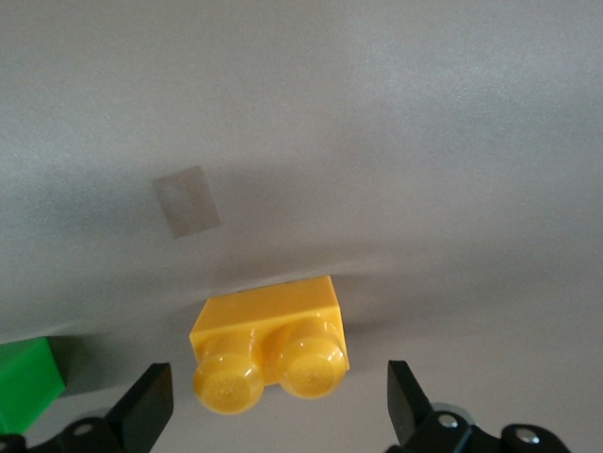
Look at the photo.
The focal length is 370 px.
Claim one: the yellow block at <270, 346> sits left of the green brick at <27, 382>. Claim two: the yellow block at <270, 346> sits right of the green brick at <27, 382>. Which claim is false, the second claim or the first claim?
the first claim
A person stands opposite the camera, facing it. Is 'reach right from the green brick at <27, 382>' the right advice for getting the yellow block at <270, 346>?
no
